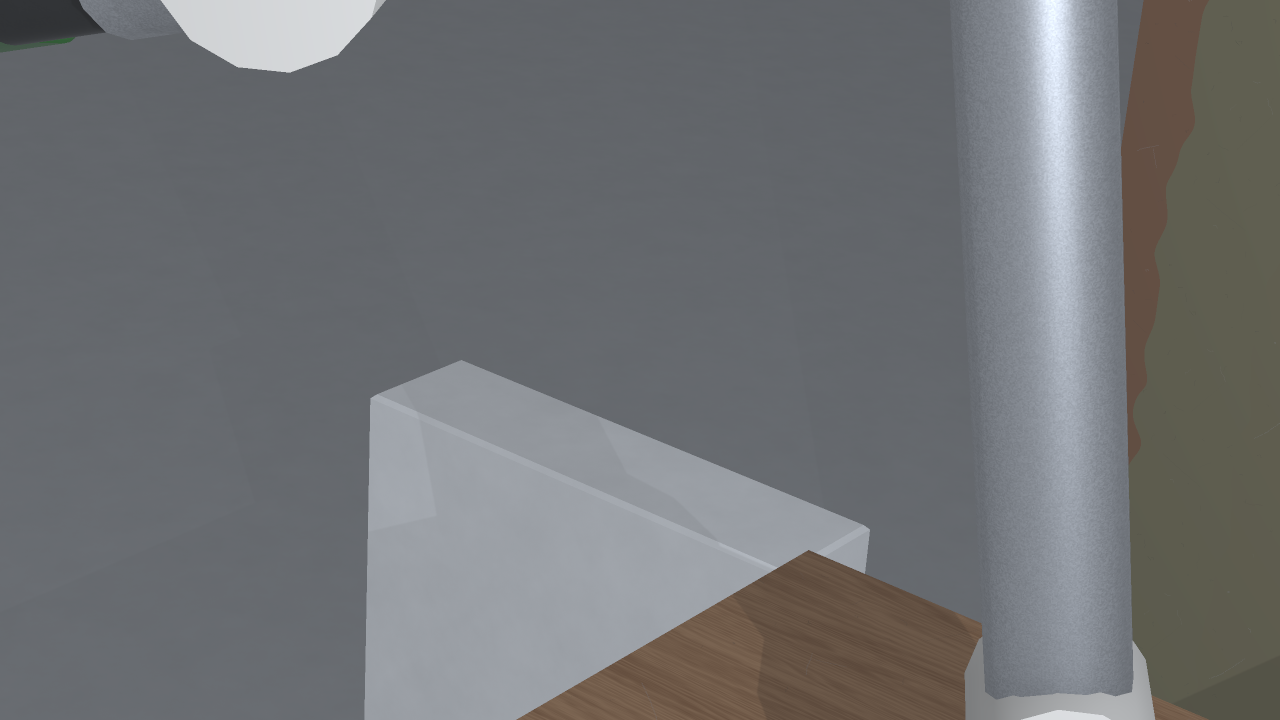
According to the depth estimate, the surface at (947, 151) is 4.22 m from the camera.
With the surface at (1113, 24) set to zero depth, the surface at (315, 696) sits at 1.68 m.
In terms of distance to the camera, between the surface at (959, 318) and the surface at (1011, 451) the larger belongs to the surface at (959, 318).
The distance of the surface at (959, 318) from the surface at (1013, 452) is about 2.70 m.
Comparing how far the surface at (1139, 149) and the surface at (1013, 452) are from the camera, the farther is the surface at (1139, 149).
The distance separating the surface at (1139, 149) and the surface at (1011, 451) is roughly 0.62 m.
